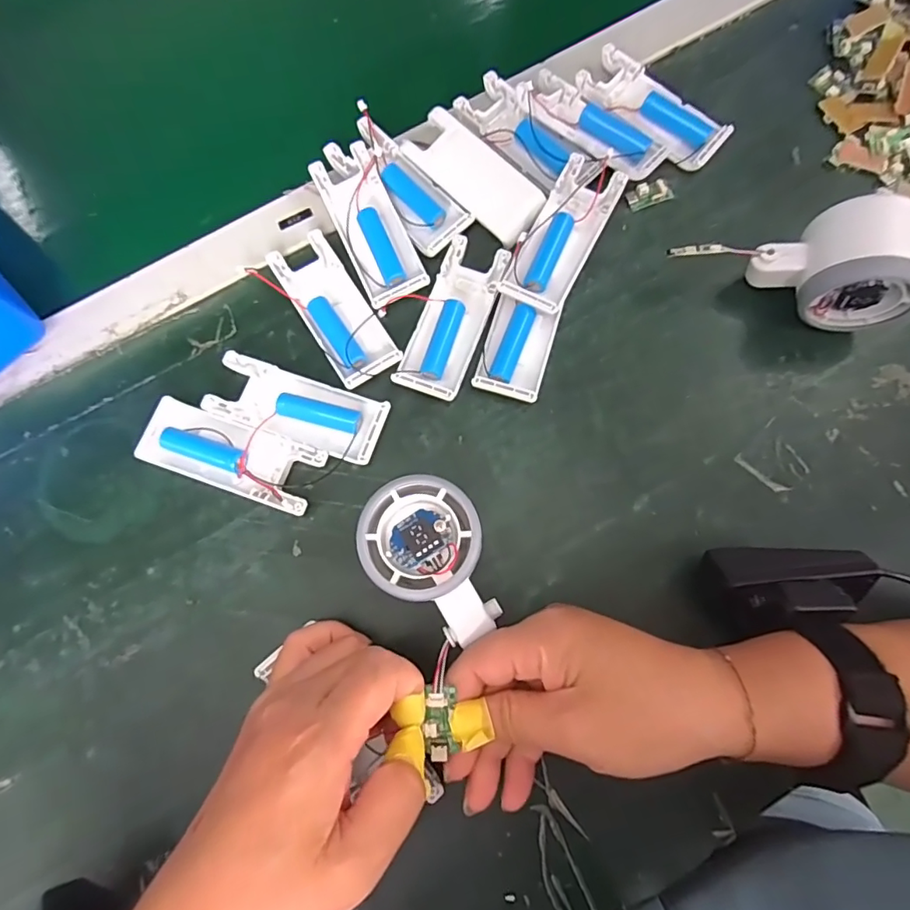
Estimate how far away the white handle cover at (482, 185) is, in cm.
33.5
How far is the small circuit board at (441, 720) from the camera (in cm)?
23.8
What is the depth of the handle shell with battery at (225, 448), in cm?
29.9
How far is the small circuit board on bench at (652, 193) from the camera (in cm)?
34.6
